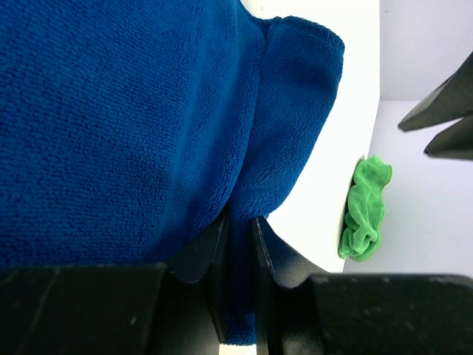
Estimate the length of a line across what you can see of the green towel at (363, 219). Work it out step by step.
Real size ~ 21.7 cm
Edge pixels: (356, 260), (375, 156)
Size in pixels = sqrt((375 - 356)**2 + (260 - 156)**2) = 106 px
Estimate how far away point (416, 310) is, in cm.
3.1
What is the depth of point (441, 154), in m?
0.129
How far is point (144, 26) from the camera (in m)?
0.087
